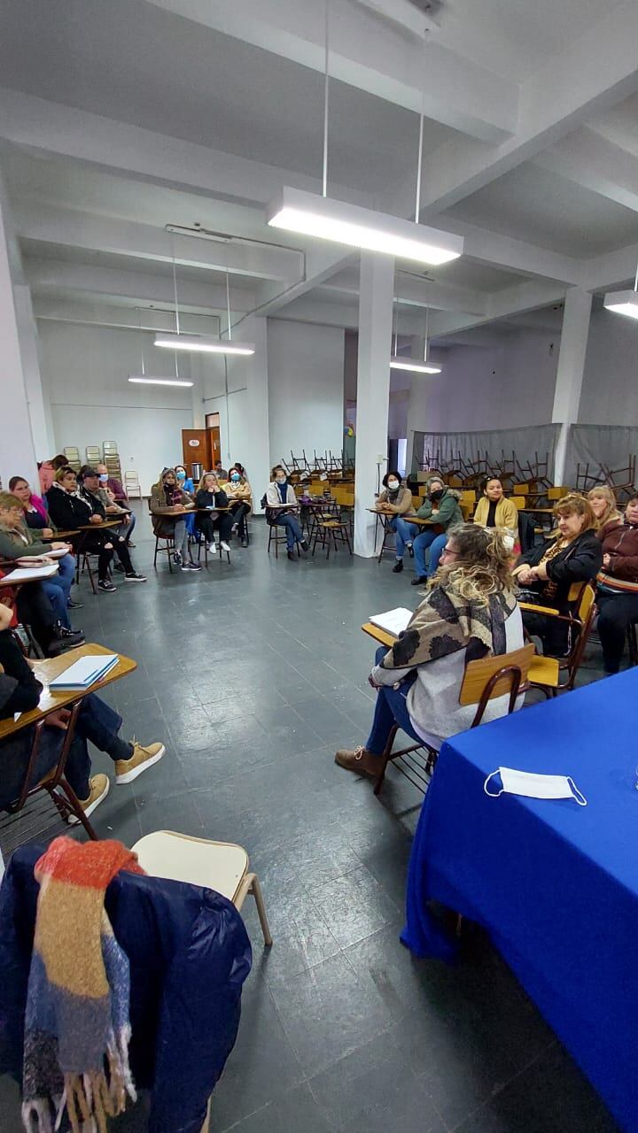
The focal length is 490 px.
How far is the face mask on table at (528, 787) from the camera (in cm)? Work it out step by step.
Endpoints: (483, 787), (585, 797)
Actual size ~ 23.3 cm
Size in the image = sqrt((585 - 483)**2 + (797 - 787)**2) = 102 px
Depth = focal length * actual size / size in the image = 490 * 23.3 / 102 = 111.9 cm
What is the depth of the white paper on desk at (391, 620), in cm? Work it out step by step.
Endpoints: (369, 617), (398, 635)
Actual size ~ 15.1 cm
Size in the image = sqrt((398 - 369)**2 + (635 - 617)**2) = 34 px
Depth = focal length * actual size / size in the image = 490 * 15.1 / 34 = 217.6 cm
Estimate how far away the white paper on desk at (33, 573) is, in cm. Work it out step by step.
Endpoints: (0, 578), (58, 570)
Actual size ~ 36.6 cm
Size in the image = sqrt((58 - 0)**2 + (578 - 570)**2) = 59 px
Depth = focal length * actual size / size in the image = 490 * 36.6 / 59 = 304.0 cm
